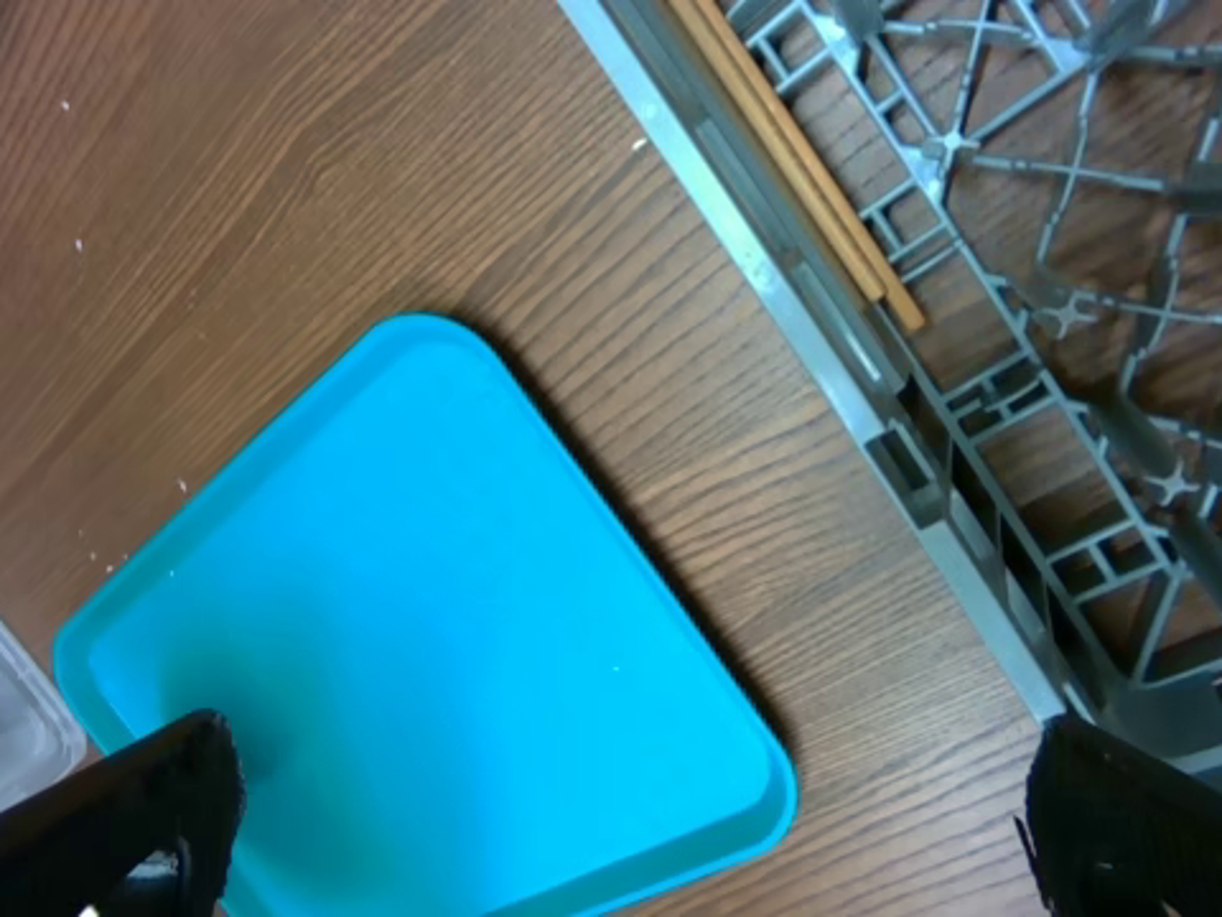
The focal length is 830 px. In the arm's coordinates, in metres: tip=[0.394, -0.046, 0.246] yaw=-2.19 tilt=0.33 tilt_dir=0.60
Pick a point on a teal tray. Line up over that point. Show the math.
Teal tray: at (398, 597)
Spot straight below the gripper: (835, 355)
Error right in the picture ≈ -0.213 m
Error up in the picture ≈ -0.143 m
Picture right, in the arm's axes = (cos(yaw), sin(yaw)) = (cos(-2.19), sin(-2.19)) = (-0.580, -0.814)
Picture up, in the arm's axes = (-sin(yaw), cos(yaw)) = (0.814, -0.580)
Move = error right · picture right + error up · picture up = -0.213 · (-0.580, -0.814) + (-0.143) · (0.814, -0.580) = (0.007, 0.256) m
New position = tip + move = (0.394, -0.046) + (0.007, 0.256) = (0.401, 0.210) m
Length of the move = √(0.007² + 0.256²) = 0.256 m
Lined up already (within 0.02 m)? 0.256 ≥ 0.02, so no
